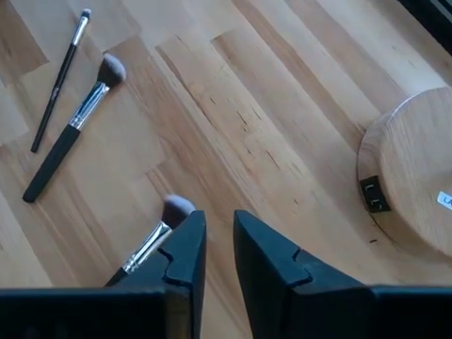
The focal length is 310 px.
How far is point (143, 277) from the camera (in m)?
0.06
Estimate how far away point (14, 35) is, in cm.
27.7
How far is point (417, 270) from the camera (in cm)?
24.0
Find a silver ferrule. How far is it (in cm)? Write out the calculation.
Position in the image: (100, 89)
Edge pixels: (74, 126), (104, 84)
Apparent size = √((104 − 74)² + (126 − 84)²) = 52 px
Actual size ≈ 4.4 cm
Depth = focal length × actual size / apparent size = 310 × 4.4 / 52 = 26.2 cm
